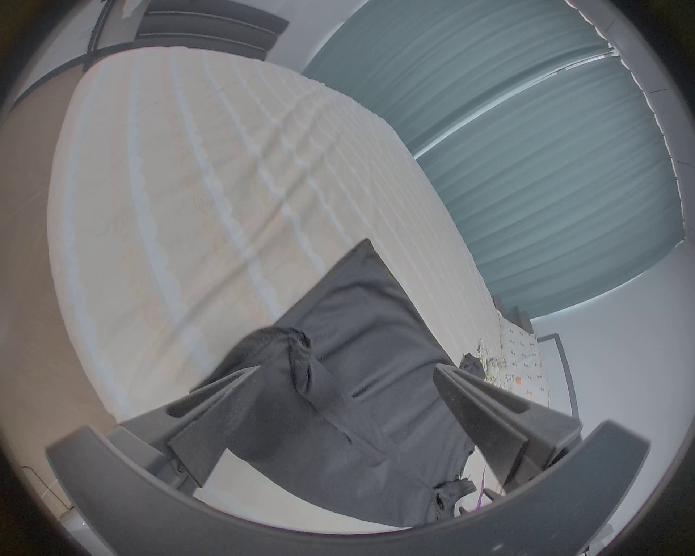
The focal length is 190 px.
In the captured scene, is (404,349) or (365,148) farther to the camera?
(365,148)

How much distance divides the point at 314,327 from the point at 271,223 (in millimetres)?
124

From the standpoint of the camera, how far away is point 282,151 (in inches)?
9.89

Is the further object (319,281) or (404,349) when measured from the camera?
(404,349)

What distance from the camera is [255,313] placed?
0.156 metres

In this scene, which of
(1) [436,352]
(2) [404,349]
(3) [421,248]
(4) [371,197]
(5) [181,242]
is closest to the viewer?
(5) [181,242]

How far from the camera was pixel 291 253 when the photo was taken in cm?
20.5

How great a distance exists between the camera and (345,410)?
169 mm

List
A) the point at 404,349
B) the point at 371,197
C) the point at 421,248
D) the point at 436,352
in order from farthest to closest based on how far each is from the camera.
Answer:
the point at 421,248
the point at 371,197
the point at 436,352
the point at 404,349

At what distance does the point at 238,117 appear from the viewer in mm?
211

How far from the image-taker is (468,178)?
1187 millimetres

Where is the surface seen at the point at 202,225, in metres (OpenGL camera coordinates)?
(-0.135, 0.049, -0.146)

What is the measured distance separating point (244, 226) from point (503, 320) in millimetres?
1651

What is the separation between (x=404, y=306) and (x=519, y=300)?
1860mm

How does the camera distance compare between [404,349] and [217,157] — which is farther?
[404,349]

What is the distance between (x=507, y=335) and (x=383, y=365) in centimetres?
134.5

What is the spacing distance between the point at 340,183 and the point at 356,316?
24.5 centimetres

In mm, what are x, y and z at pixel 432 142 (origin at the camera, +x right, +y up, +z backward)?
(665, 1050, -1189)

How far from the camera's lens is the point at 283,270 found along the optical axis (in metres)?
0.191

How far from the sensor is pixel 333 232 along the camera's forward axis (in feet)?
0.874

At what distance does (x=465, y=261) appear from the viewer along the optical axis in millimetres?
903

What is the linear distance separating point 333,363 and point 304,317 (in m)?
0.056

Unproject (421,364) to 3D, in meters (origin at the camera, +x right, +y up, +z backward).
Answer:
(0.125, -0.145, -0.285)
